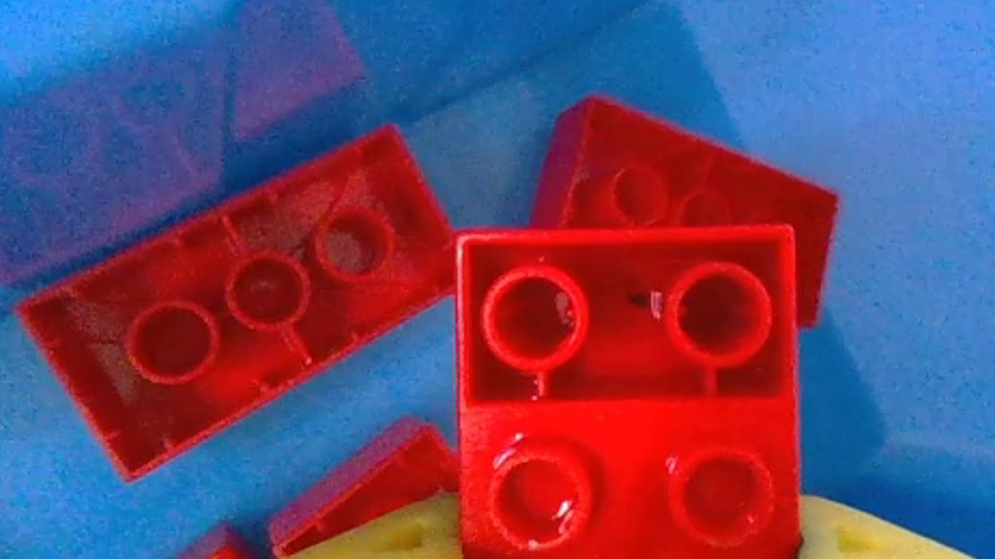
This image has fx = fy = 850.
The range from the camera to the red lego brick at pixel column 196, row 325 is 14 cm.
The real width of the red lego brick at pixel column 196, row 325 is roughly 3 cm.
